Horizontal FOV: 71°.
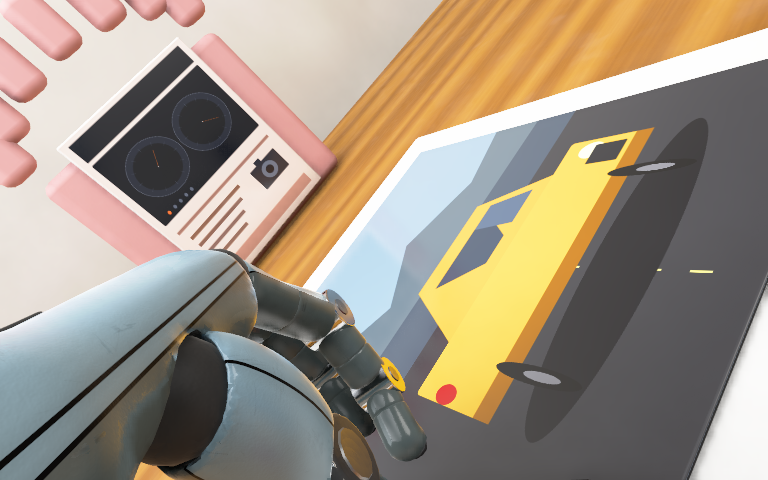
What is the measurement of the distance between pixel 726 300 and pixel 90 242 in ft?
3.36

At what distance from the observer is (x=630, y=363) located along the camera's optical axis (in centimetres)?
22.3

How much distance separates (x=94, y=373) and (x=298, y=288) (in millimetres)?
111

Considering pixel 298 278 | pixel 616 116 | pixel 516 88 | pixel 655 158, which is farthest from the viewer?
pixel 298 278

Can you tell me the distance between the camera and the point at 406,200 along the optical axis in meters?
0.52

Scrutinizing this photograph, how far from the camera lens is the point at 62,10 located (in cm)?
96.4

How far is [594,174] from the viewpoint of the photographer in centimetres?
33.2

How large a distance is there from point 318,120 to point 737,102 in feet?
3.30

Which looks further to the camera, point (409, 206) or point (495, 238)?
point (409, 206)

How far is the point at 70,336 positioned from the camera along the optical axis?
0.264ft

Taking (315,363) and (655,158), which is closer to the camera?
(315,363)

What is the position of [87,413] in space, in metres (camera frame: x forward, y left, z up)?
(0.070, 0.039, -0.023)

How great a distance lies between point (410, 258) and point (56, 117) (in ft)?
2.75

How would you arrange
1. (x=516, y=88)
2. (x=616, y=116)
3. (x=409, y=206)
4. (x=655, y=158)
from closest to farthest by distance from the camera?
(x=655, y=158) < (x=616, y=116) < (x=409, y=206) < (x=516, y=88)

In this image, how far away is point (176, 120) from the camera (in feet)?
2.39

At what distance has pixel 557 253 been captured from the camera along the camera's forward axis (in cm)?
30.5

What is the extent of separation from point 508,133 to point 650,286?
24.5 cm

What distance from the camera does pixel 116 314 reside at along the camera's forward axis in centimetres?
9.2

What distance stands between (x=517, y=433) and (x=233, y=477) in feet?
0.54

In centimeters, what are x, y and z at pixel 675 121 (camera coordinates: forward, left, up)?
(31.2, -17.0, 6.9)

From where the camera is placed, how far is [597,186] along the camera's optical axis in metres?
0.32

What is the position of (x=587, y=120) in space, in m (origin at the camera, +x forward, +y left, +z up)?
(0.383, -0.145, 0.085)

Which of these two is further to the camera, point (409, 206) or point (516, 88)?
point (516, 88)
